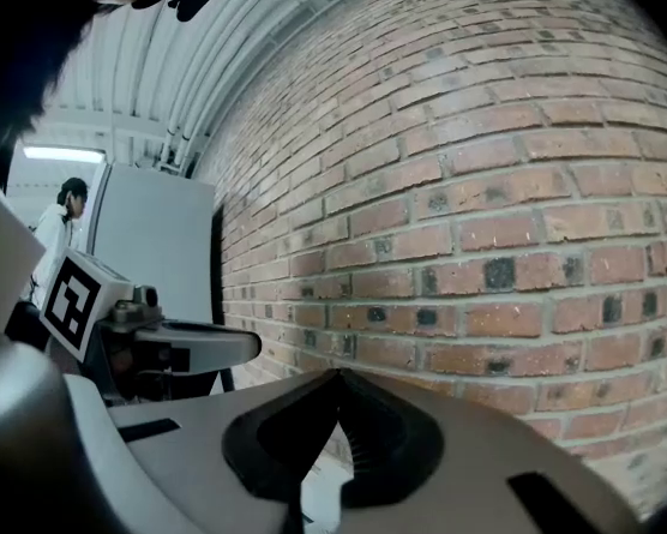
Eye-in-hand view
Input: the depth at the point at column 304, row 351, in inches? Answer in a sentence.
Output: The point at column 304, row 351 sits 16.2 in from the camera.
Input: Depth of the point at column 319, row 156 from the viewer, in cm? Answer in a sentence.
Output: In this image, the depth of the point at column 319, row 156 is roughly 40.8 cm.
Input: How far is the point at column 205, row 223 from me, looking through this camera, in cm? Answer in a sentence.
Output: Seen from the camera, the point at column 205, row 223 lies at a depth of 73.8 cm.
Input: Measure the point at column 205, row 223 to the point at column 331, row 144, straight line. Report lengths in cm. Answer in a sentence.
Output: The distance separating the point at column 205, row 223 and the point at column 331, row 144 is roughly 68.6 cm.
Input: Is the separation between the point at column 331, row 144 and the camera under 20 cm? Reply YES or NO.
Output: NO
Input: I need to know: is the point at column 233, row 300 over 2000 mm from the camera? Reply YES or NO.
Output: NO
